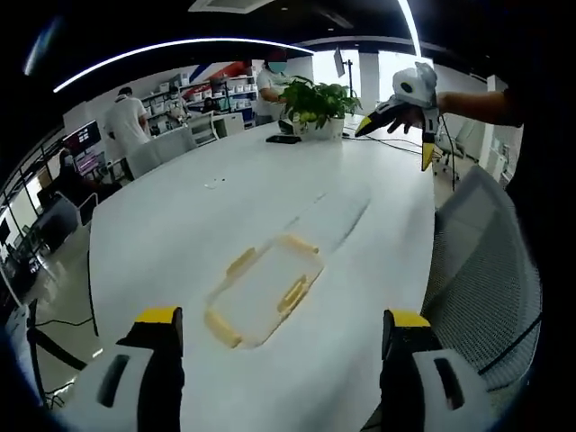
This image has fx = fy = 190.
Where along the depth axis is point [341, 164], counting from the camera? Report lengths in cm. Leave out the unit. Answer: 60.6
how far point [159, 199] from point [200, 129]
Report lengths in cm. Leave out the unit. Answer: 275.6
What's the camera's distance to point [200, 129]? Report lengths in cm. Leave out the unit. Answer: 264.9
Distance, point [239, 342] to point [341, 164]? Report lengths in cm. Leave out the unit. Answer: 59.0
